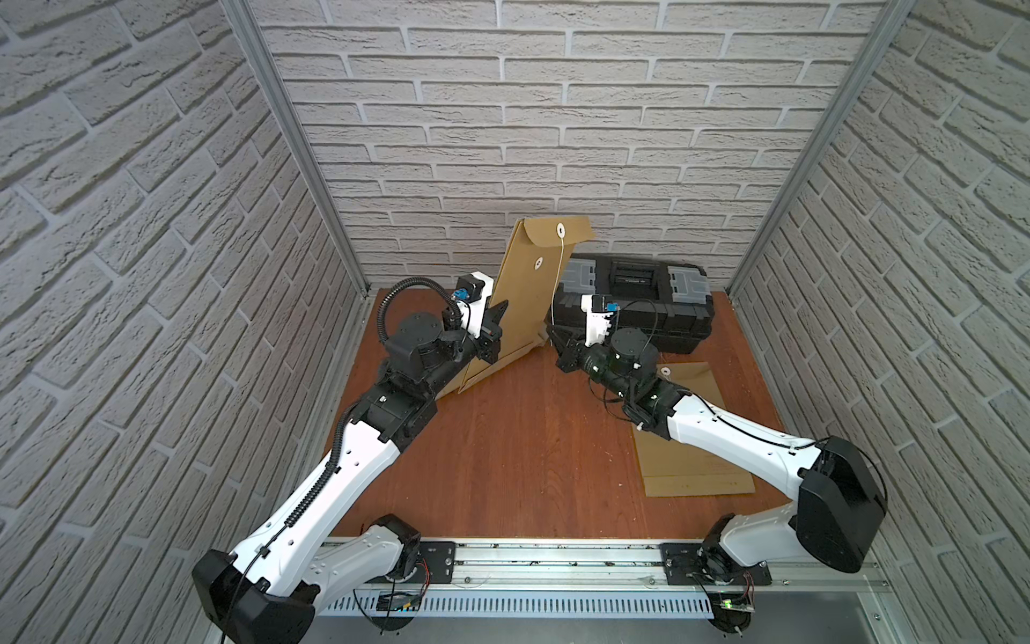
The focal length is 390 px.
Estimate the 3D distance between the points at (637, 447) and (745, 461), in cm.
41.7
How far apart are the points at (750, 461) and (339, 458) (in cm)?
50.4
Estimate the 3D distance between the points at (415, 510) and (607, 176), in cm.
90.4
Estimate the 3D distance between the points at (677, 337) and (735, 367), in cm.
21.7
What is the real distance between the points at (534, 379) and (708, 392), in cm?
44.8
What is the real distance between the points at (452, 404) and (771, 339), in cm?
89.2
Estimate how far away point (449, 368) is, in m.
0.552
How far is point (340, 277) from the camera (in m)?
1.145
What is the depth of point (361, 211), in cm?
106.6
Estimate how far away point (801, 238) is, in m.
0.970
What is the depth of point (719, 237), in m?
1.131
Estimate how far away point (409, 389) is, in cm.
52.7
